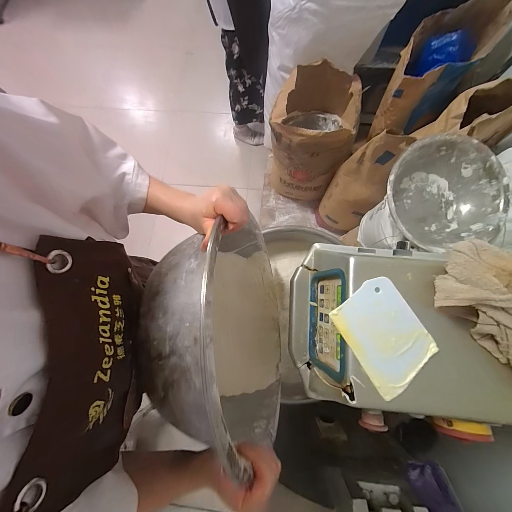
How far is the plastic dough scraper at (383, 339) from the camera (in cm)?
30.7
